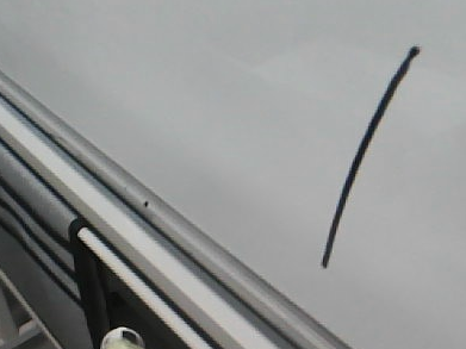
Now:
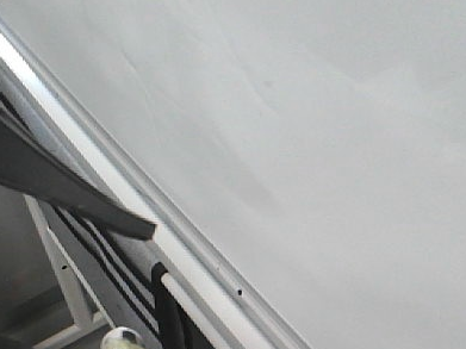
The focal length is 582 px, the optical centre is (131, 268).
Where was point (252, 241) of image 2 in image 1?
[152, 147]
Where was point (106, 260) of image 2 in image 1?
[27, 234]
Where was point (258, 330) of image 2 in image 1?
[164, 247]
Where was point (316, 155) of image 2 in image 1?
[196, 31]
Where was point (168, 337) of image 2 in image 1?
[89, 300]
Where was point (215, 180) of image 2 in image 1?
[117, 94]
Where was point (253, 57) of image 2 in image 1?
out of view
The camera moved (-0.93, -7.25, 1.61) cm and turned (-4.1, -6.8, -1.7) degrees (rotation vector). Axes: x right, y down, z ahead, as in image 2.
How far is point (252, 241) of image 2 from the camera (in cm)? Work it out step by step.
Match in image 1: (152, 147)
Lens distortion: small
Without the rotation = (152, 147) rotated by (4.1, 6.8, 1.7) degrees = (227, 103)
Shift in y = 103 − 241 = -138 px
Pixels from centre = 103 − 268 = -165 px
Depth = (focal length × move down − pixels from centre × move ahead) ÷ shift = (582 × (-7.25) − (-165) × 1.61) ÷ (-138) = (-4219.5 − (-265.65)) ÷ (-138) = -3953.85 ÷ (-138) = 28.7 cm
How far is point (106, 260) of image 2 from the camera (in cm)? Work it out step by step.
Match in image 1: (27, 234)
Lens distortion: small
Without the rotation = (27, 234) rotated by (4.1, 6.8, 1.7) degrees = (98, 191)
Shift in y = 191 − 260 = -69 px
Pixels from centre = 191 − 268 = -77 px
Depth = (focal length × move down − pixels from centre × move ahead) ÷ shift = (582 × (-7.25) − (-77) × 1.61) ÷ (-69) = (-4219.5 − (-123.97)) ÷ (-69) = -4095.53 ÷ (-69) = 59.4 cm
